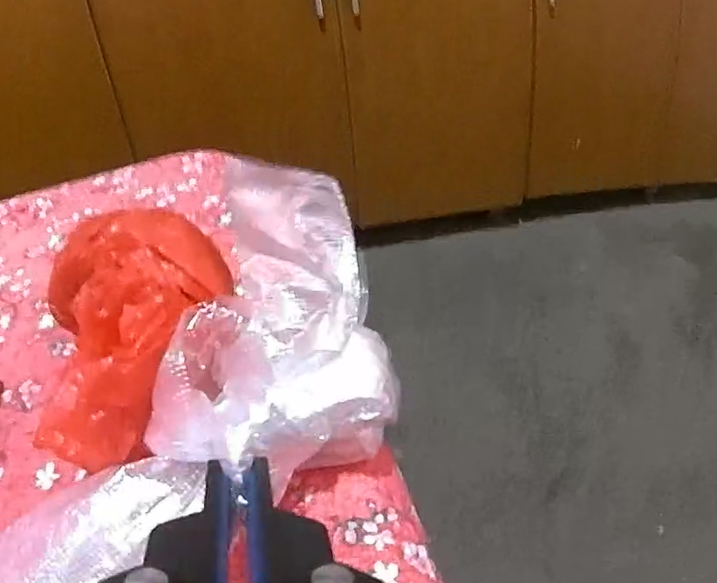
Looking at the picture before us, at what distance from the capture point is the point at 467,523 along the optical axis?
665 millimetres

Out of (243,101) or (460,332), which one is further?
(460,332)

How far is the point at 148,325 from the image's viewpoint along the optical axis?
0.135m

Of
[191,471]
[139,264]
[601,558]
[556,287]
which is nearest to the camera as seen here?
[191,471]

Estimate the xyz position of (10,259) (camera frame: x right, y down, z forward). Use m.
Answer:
(-0.199, -0.023, 0.264)

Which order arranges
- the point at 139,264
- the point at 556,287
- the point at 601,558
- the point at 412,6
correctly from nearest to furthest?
1. the point at 139,264
2. the point at 601,558
3. the point at 412,6
4. the point at 556,287

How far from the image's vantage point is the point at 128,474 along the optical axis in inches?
4.73

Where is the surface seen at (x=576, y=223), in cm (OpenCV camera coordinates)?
(52.7, -16.7, 120.6)

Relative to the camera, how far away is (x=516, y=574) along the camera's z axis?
60.3cm

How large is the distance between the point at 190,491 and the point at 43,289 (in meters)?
0.181

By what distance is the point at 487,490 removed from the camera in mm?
702

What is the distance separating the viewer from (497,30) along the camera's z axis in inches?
35.22

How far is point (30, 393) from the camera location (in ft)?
0.606

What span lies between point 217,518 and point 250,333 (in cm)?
5.4

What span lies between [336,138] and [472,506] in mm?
657

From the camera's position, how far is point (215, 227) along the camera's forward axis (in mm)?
273

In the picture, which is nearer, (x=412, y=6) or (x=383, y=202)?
(x=412, y=6)

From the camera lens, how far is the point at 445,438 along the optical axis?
775 millimetres

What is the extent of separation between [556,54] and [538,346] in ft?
1.865

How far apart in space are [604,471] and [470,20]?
771 millimetres

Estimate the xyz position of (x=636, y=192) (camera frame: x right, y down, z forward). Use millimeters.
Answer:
(767, -277, 1304)

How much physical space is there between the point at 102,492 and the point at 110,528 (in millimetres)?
10

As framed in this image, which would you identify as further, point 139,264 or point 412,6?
point 412,6
